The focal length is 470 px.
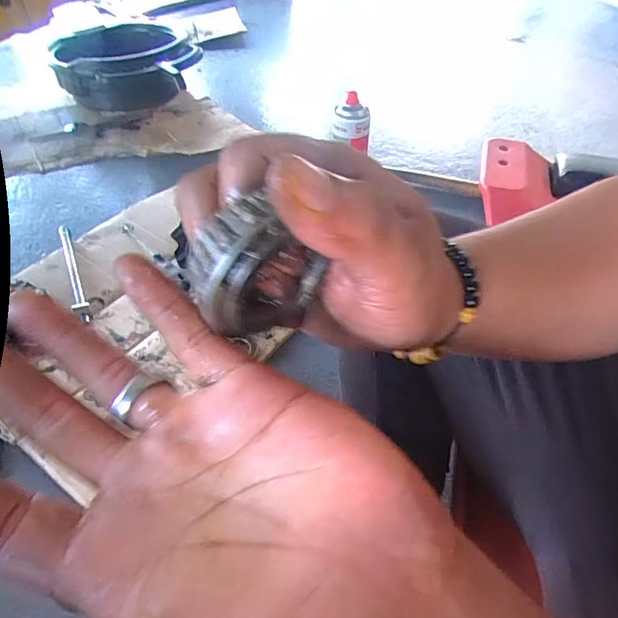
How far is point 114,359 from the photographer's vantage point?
16.2 centimetres

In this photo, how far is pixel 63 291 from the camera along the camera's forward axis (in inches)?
29.71

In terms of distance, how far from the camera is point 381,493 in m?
0.13

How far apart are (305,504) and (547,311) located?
0.18 meters

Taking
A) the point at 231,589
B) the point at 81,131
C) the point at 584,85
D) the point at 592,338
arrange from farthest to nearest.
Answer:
1. the point at 584,85
2. the point at 81,131
3. the point at 592,338
4. the point at 231,589

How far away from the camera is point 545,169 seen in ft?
2.88

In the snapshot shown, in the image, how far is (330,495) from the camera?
0.13 meters

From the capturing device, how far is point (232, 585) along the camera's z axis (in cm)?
12.1

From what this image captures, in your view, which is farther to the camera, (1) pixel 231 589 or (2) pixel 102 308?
(2) pixel 102 308

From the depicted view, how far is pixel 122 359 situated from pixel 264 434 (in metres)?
0.06

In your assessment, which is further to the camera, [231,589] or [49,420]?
[49,420]

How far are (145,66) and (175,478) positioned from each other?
1.25 meters

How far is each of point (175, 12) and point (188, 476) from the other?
2.10 m

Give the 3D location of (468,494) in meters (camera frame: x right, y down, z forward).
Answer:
(0.154, 0.180, 0.456)

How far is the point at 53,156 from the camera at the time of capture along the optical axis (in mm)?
1125

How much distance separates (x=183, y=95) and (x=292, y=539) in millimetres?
1360

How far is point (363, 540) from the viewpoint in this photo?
125mm

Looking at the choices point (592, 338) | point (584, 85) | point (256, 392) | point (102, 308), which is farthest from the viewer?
point (584, 85)

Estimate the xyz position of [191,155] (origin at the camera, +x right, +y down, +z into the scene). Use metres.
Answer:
(-0.262, -0.344, 1.054)

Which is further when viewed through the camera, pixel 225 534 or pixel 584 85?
pixel 584 85

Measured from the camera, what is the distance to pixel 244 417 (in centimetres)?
14.6

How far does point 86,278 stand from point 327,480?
2.511 ft

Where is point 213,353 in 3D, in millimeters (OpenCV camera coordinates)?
(-31, 15, 155)
